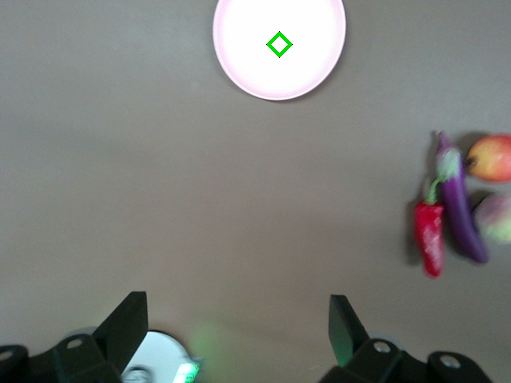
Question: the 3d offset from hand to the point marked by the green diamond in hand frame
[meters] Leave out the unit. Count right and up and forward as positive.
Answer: 0.044, 0.270, 0.344

